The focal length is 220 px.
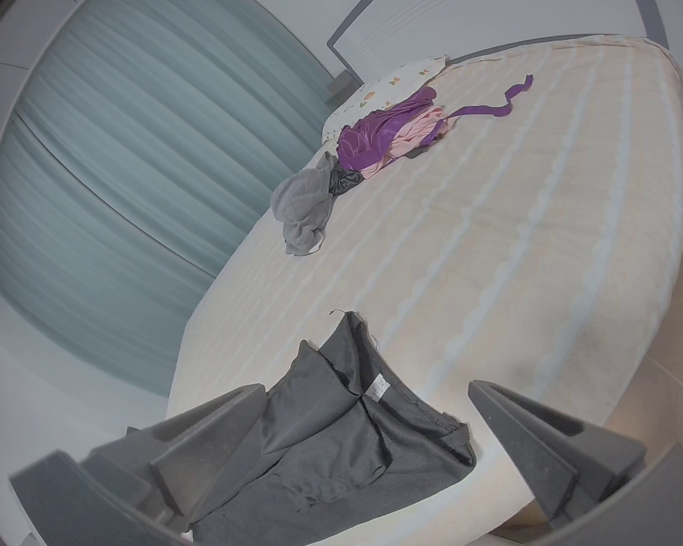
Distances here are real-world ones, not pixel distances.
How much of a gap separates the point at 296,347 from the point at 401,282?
19.9 centimetres

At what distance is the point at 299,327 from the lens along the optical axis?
370 millimetres

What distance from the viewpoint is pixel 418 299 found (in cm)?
23.8

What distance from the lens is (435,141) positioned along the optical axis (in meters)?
0.39

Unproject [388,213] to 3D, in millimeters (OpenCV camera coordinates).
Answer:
(80, -103, 369)

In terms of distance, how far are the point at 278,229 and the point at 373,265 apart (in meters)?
0.58

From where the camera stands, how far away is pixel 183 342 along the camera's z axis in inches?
47.92

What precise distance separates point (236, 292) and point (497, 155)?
2.777 ft

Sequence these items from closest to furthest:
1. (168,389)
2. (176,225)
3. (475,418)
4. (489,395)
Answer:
(489,395), (475,418), (176,225), (168,389)

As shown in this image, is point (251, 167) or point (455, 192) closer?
point (455, 192)

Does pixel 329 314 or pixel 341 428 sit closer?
pixel 341 428

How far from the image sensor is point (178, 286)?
5.106 feet

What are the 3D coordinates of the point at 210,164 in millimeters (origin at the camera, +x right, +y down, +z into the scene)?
(-893, -725, 1317)

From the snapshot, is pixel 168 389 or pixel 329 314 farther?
pixel 168 389

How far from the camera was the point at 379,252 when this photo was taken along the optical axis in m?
0.33

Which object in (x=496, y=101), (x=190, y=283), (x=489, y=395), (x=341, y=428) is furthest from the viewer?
(x=190, y=283)

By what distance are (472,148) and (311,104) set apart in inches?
60.01

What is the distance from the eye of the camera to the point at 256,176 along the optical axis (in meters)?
1.46

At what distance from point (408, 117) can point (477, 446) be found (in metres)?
0.56

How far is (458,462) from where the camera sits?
0.12 metres

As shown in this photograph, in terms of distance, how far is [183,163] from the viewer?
1.24 meters

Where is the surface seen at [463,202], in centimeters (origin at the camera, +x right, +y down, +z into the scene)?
(16.0, -9.4, 26.0)

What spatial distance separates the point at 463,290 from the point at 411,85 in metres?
0.83
